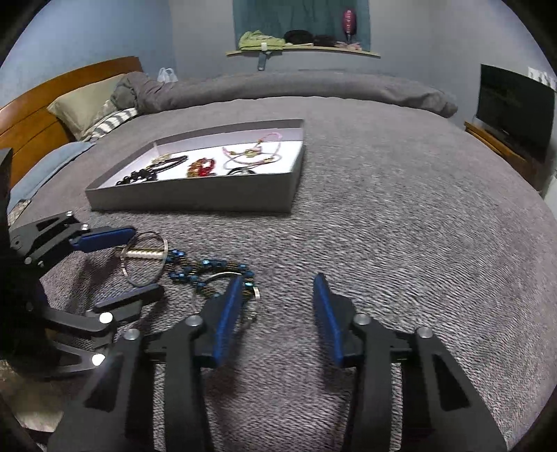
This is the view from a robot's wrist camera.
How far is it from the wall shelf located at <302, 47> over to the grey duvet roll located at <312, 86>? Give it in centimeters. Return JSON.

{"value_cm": 159.8}

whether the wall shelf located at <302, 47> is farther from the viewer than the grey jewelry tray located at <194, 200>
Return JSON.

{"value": true}

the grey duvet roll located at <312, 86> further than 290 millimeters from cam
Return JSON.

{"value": true}

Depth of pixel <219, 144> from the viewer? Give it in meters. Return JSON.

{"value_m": 0.335}

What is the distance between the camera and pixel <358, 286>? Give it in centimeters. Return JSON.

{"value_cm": 12.7}

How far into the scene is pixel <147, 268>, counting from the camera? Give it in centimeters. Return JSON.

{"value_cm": 15.0}

